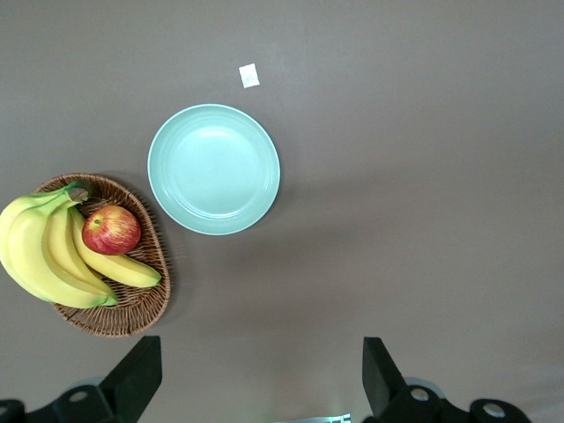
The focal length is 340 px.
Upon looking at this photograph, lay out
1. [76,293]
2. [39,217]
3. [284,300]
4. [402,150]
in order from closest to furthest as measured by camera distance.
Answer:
[39,217], [76,293], [402,150], [284,300]

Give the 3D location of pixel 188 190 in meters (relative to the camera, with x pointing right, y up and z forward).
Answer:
(-0.153, 0.039, 0.540)

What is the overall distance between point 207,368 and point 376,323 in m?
0.324

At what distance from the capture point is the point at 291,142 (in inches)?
20.88

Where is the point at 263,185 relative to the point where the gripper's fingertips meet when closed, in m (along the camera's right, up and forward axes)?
(-0.024, 0.109, 0.374)

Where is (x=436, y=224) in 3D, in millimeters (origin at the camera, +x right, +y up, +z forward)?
(254, -15, 570)

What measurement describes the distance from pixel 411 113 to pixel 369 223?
184 mm

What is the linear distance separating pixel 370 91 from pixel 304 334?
1.402ft

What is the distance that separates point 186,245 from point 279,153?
0.712ft

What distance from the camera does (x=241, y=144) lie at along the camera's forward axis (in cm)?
52.5

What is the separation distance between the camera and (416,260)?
0.586m

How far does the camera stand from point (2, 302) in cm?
59.0

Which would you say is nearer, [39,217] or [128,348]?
[39,217]

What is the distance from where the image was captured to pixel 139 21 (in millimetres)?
481

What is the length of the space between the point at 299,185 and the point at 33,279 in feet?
1.297

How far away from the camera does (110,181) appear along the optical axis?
0.502 metres

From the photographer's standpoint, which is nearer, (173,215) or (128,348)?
(173,215)

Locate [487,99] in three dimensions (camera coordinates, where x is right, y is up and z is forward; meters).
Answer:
(0.311, 0.178, 0.519)

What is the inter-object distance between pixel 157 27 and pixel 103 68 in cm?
9.9

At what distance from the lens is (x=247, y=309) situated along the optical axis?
60.3 cm

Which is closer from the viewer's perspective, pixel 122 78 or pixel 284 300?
pixel 122 78

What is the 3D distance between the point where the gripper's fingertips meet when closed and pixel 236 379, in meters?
0.544

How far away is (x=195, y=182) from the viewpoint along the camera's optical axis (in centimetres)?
53.8

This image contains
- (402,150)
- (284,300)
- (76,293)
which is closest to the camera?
(76,293)

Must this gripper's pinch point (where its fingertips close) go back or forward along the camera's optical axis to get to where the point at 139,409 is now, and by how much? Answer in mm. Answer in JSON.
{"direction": "back", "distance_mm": 35}

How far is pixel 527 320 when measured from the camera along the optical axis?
2.044ft

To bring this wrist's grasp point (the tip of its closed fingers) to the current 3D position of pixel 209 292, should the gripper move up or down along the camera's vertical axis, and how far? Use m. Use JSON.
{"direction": "down", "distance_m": 0.071}
